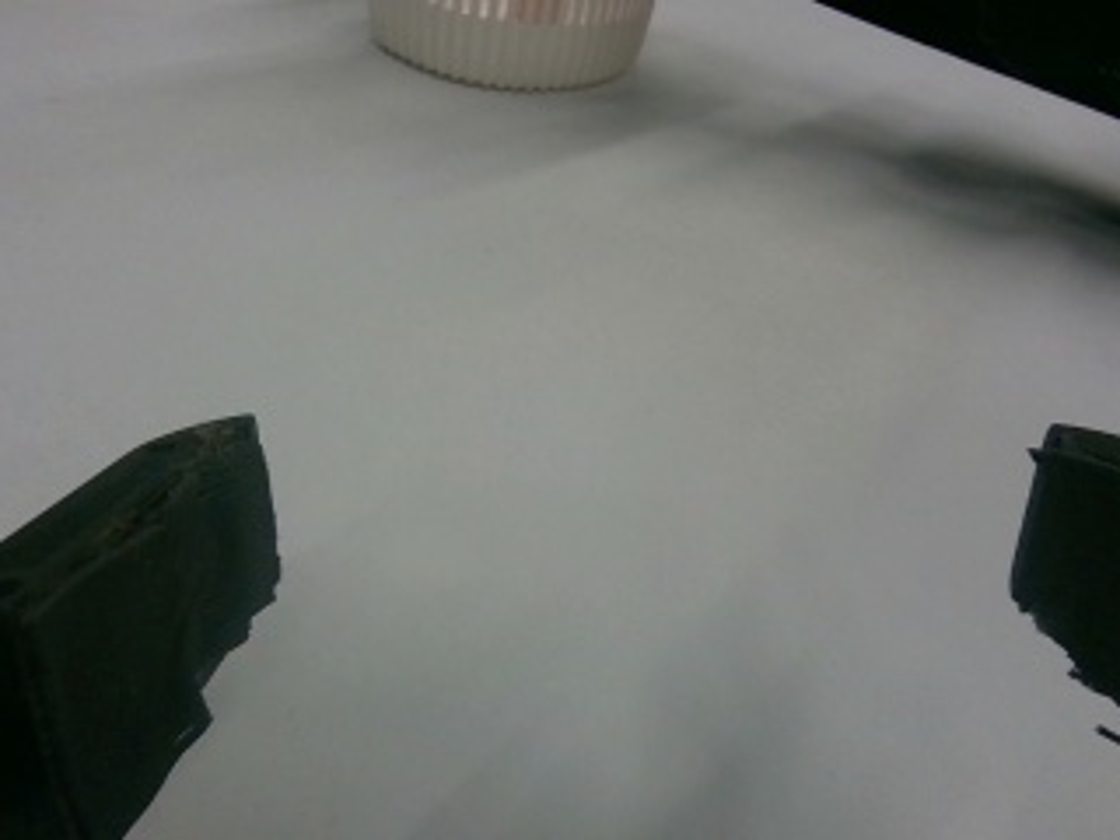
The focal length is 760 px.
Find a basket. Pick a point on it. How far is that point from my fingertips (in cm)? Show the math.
Where the fingertips would meet: at (635, 470), depth ~ 11.4 cm
Basket: at (512, 40), depth ~ 33.7 cm
Forward = object depth - fingertip depth = 33.7 - 11.4 = 22.3 cm
Right of the fingertips ~ -3.5 cm
Down from the fingertips ~ -17.7 cm
Distance = sqrt(forward**2 + right**2 + down**2) = sqrt(22.3**2 + (-3.5)**2 + (-17.7)**2) = 28.7 cm
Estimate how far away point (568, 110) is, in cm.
35.3
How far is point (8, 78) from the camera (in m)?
0.282
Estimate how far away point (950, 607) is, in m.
0.182
